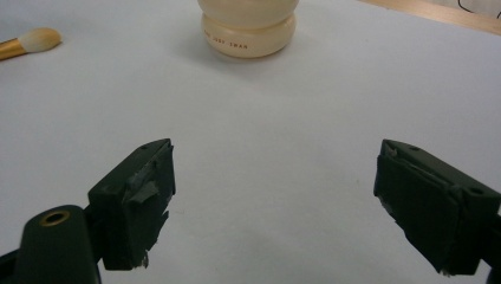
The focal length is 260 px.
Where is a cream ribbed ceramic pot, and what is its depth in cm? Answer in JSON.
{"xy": [247, 26], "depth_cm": 23.6}
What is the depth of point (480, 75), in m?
0.25
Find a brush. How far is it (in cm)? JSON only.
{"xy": [40, 39], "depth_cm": 27.5}
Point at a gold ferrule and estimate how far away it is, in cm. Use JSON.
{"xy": [15, 51], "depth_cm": 27.3}
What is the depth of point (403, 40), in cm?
28.6
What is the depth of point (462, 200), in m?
0.06
